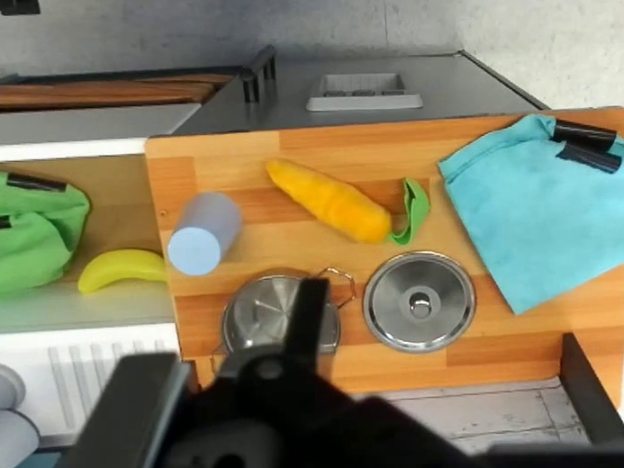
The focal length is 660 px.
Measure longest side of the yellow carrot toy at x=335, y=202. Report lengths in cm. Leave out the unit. 11.1
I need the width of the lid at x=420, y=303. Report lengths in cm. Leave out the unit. 9.5
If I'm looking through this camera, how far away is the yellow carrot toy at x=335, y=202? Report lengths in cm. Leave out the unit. 50.6
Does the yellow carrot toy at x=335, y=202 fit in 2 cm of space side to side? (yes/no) No
